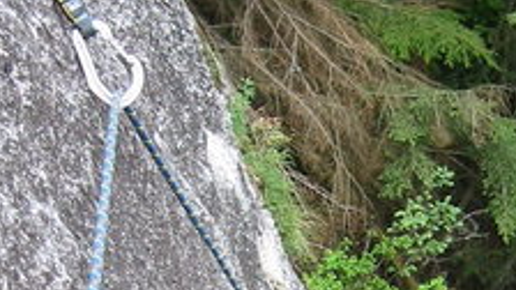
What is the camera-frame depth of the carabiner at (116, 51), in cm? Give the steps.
Opposite edges: (94, 22), (126, 109)
Physical size across the view ~ 29.3 cm
Size in the image = sqrt((126 - 94)**2 + (109 - 22)**2) = 93 px
Focal length ~ 1080 px
Distance from the camera = focal length * physical size / size in the image = 1080 * 29.3 / 93 = 340.3 cm
